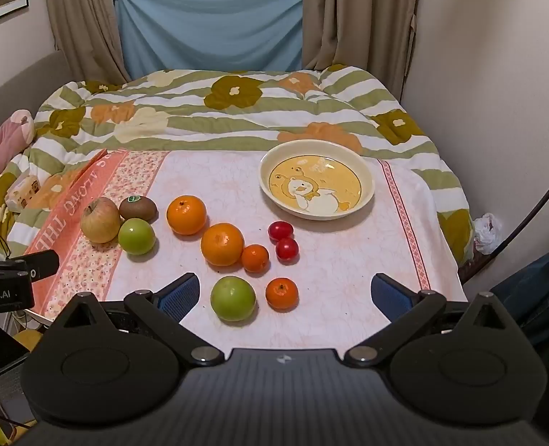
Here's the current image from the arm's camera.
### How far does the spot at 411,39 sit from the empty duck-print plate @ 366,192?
127.3 centimeters.

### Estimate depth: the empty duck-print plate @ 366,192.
43.1 centimeters.

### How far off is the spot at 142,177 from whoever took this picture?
48.2 centimeters.

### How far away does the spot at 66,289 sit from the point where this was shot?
31.7 centimeters.

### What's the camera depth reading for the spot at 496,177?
72.0 centimeters.

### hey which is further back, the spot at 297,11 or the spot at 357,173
The spot at 297,11.

